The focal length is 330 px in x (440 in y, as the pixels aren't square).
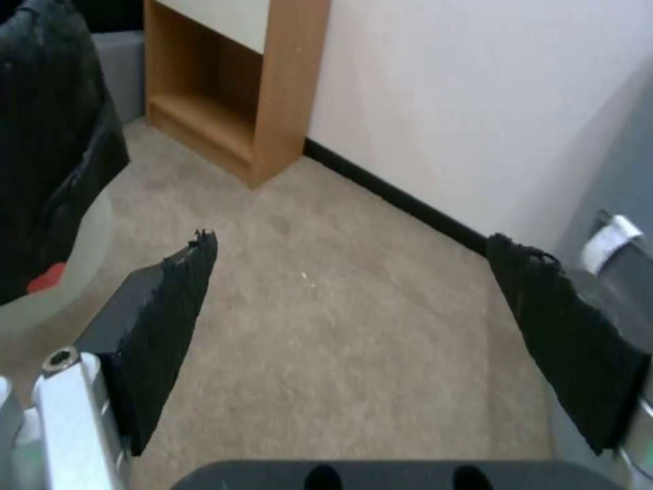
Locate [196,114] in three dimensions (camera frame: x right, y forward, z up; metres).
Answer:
(-0.393, 0.993, 0.297)

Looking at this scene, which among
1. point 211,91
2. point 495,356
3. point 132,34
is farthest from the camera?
point 211,91

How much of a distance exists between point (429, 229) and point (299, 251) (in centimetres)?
48.7

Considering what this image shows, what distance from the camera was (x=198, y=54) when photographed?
43.23 inches

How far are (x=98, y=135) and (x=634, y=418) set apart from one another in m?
0.42

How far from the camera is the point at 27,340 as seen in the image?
1.574 feet

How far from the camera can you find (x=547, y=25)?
82.6cm

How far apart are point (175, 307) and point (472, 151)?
103.2cm

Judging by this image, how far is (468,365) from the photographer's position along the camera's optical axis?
0.71m

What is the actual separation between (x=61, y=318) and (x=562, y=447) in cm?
84.6

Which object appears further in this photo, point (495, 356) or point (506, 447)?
point (495, 356)

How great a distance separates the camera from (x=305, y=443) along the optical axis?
19.51 inches

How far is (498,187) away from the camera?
0.98 meters

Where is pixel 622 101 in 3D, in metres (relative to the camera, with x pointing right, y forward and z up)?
(0.728, 0.816, 0.268)

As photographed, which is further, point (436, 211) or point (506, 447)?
point (436, 211)

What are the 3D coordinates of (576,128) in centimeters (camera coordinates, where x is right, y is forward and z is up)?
(65.5, 86.8, 23.4)

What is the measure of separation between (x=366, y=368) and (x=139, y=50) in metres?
0.91

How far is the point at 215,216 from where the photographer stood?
2.633ft

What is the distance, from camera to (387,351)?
26.30 inches

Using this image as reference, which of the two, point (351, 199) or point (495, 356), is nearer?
point (495, 356)

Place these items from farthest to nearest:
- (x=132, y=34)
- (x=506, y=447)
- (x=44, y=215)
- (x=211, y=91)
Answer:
(x=211, y=91) > (x=132, y=34) > (x=506, y=447) > (x=44, y=215)

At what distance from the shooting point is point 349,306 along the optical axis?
725mm

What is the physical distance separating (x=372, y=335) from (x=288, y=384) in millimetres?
208
